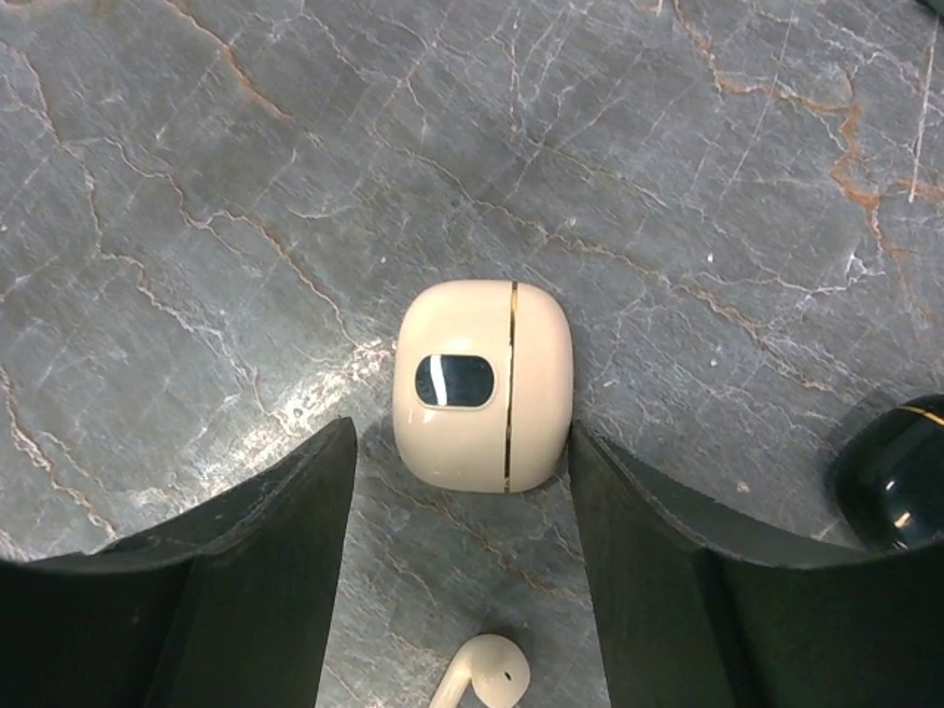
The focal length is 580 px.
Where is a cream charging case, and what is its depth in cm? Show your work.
Position in the image: (483, 387)
Edge pixels: (478, 490), (488, 281)
Span in the image = √((488 - 478)² + (490 - 281)²) = 209 px
True span ≈ 5.2 cm
Distance from the camera = focal length × true span / span in the image = 580 × 5.2 / 209 = 14.4 cm
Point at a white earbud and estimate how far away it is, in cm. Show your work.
Position in the image: (480, 682)
Edge pixels: (447, 671), (530, 671)
Span in the image = 530 - 447 = 83 px
True span ≈ 2.1 cm
Distance from the camera = focal length × true span / span in the image = 580 × 2.1 / 83 = 14.7 cm
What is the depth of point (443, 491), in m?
0.158
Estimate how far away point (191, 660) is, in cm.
6.2
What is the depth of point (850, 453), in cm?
14.2
